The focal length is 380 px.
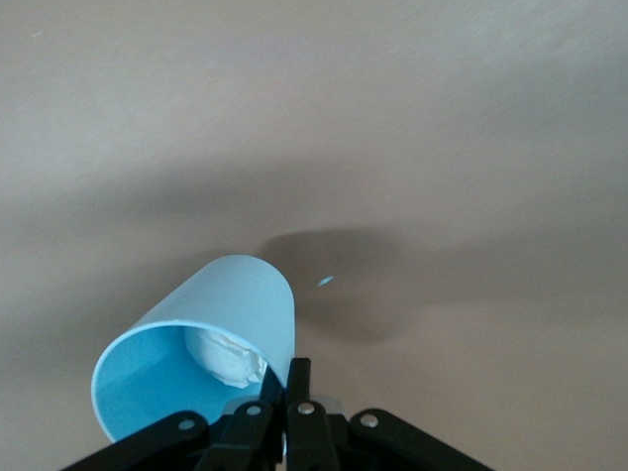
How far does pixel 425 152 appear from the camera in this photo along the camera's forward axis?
21.2 centimetres

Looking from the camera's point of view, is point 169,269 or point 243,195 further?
point 169,269

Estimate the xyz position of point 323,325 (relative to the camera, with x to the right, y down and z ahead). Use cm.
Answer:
(0.6, 6.0, 25.4)

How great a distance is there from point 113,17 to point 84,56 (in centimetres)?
2.9

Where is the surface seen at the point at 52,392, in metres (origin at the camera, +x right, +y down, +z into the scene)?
(-0.213, 0.127, 0.309)

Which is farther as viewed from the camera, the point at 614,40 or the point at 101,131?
the point at 101,131

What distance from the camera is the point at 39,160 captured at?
0.24 m

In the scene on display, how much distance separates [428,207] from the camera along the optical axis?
0.727ft

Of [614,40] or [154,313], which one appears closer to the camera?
[154,313]

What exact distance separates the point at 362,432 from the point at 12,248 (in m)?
0.28

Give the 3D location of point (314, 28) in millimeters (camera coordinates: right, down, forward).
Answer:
(0, -108, 199)

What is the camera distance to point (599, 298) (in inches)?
8.89

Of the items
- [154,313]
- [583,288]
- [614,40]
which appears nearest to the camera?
[154,313]

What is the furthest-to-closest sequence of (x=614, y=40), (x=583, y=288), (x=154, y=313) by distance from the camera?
(x=583, y=288) > (x=614, y=40) > (x=154, y=313)

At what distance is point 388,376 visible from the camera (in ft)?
0.86

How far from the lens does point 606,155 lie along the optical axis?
0.659ft

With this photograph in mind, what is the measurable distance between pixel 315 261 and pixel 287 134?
0.08m

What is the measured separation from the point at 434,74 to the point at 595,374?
0.21 meters

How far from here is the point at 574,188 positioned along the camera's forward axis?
0.21m

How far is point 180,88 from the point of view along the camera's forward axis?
0.22 metres

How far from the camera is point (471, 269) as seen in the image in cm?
23.0

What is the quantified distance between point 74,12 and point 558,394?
1.230 feet

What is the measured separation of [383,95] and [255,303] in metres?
0.13
